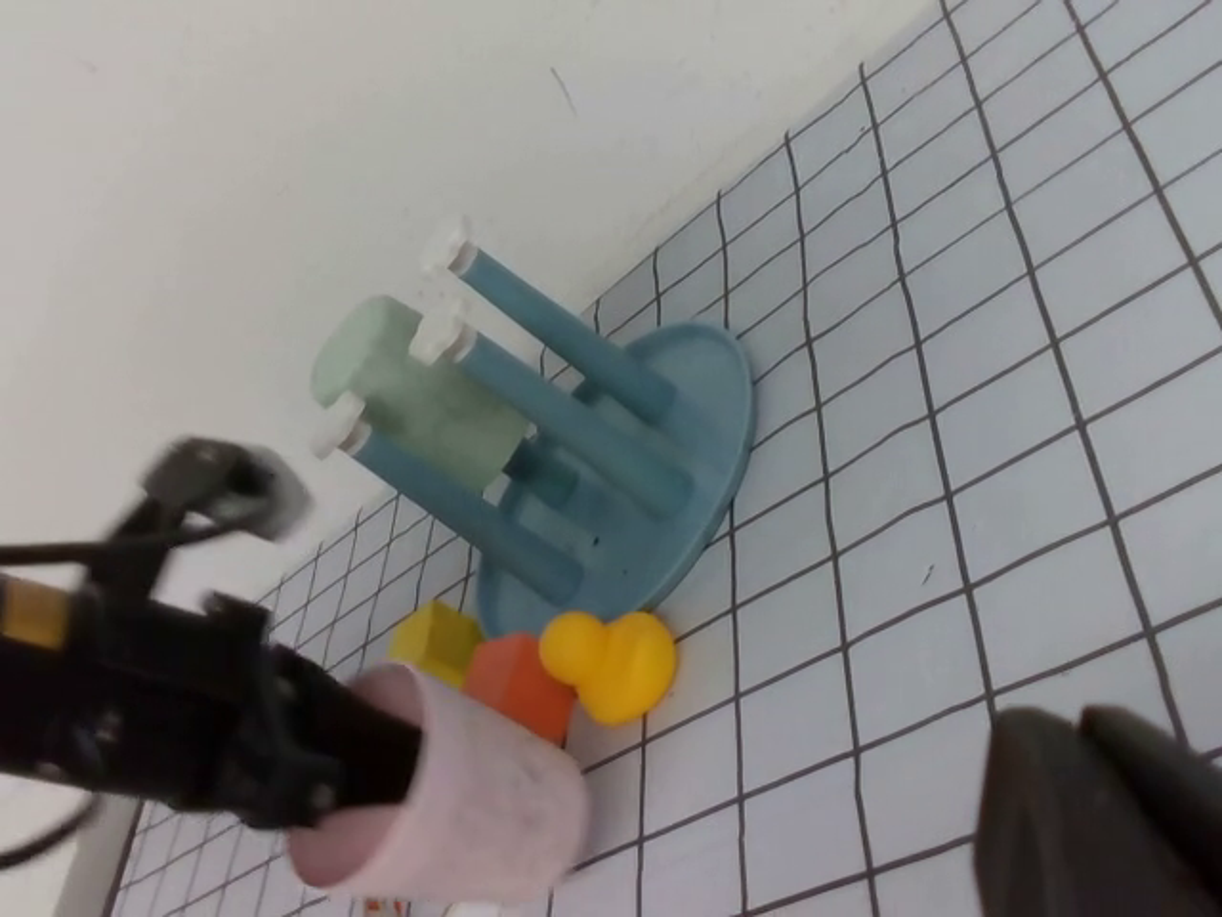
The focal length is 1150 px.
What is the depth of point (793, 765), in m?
0.35
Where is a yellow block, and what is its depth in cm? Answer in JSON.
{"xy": [434, 639], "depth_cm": 51.9}
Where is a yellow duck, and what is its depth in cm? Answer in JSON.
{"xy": [621, 663], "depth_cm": 41.8}
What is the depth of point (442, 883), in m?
0.36
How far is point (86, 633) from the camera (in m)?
0.32
